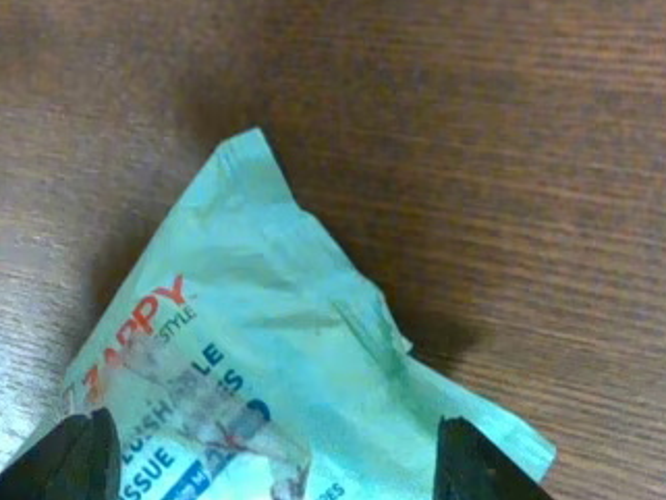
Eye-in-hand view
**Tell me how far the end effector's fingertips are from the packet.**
27mm.

